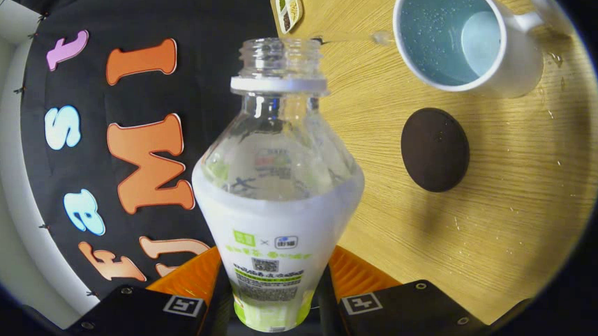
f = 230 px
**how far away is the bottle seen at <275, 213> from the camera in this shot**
It's roughly 6.6 centimeters from the lens.

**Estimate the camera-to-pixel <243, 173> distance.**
About 7.0 centimeters from the camera.

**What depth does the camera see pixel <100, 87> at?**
Looks like 54.2 centimeters.

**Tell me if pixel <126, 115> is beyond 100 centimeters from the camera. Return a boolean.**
false

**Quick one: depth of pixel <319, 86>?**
It's 7.0 centimeters away.

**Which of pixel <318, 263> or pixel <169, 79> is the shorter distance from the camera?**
Pixel <318, 263> is the nearer one.

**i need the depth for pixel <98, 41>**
Close to 48.5 centimeters.

